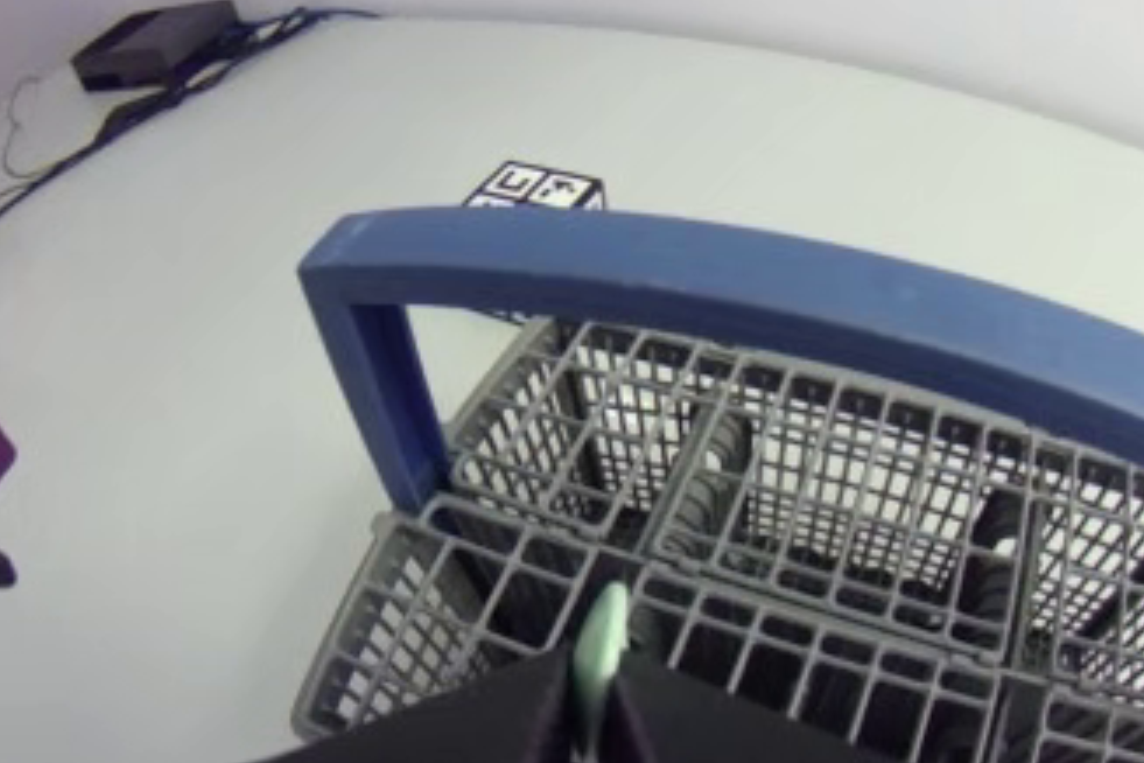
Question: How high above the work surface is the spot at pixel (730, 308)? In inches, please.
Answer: Its height is 8.5 inches.

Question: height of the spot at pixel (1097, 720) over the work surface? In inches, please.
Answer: Its height is 4.8 inches.

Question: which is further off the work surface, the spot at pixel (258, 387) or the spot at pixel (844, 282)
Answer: The spot at pixel (844, 282) is higher.

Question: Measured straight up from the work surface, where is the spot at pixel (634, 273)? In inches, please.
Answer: Its height is 8.5 inches.

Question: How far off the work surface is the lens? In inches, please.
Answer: It's 11.4 inches up.

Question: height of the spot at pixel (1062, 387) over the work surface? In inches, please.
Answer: Its height is 8.6 inches.

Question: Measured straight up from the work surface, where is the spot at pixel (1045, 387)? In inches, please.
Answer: Its height is 8.5 inches.

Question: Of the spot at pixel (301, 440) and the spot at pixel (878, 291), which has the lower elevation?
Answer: The spot at pixel (301, 440) is lower.

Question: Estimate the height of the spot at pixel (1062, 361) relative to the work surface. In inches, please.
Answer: It's 8.6 inches up.

